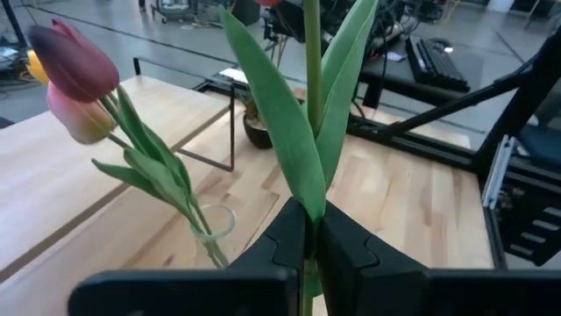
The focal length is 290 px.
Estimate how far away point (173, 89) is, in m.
0.511
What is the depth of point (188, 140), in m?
0.408
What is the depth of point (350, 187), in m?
0.577
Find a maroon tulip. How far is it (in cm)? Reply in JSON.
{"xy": [81, 69], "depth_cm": 15.8}
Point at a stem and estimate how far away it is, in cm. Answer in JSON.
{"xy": [312, 110], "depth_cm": 9.8}
